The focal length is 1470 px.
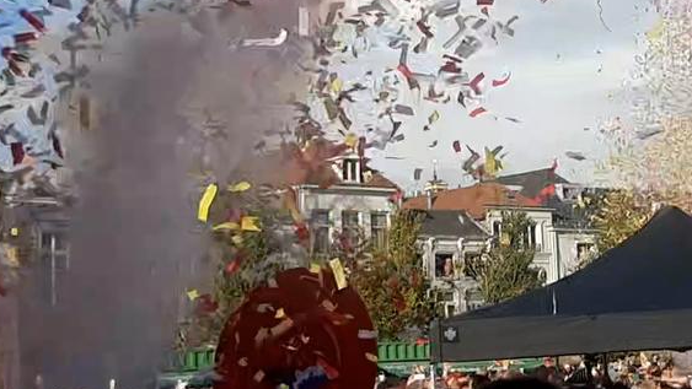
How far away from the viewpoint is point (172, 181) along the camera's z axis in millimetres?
5345

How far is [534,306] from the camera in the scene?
32.2 ft

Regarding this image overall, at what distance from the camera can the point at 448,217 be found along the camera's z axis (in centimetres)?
4880

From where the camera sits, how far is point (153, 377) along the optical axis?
5.40 meters

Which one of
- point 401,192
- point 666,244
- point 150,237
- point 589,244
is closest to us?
point 150,237

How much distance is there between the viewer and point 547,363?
18.1 m

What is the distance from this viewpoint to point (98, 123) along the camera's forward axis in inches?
210

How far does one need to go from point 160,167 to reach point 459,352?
4587 mm

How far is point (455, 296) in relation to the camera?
51.8 metres

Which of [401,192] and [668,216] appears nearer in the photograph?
[401,192]

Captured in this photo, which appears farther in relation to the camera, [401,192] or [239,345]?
[401,192]

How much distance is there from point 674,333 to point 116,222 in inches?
194

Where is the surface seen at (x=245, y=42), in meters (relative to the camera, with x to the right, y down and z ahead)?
(-0.38, -0.57, 5.54)

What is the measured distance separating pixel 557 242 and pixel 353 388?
50838 mm

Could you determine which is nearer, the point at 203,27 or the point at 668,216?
the point at 203,27

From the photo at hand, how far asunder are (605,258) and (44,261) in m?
5.47

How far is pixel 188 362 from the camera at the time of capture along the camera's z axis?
18.5 ft

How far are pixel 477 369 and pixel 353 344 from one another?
2014 centimetres

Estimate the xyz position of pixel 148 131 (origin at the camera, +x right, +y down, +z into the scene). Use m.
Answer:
(-0.71, -0.23, 5.34)

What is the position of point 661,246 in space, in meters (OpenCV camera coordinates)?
(2.14, 0.35, 9.86)

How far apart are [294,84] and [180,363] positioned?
1.15 m

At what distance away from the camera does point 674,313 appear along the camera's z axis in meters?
9.20

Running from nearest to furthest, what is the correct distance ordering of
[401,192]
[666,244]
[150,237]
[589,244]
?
[150,237], [401,192], [666,244], [589,244]
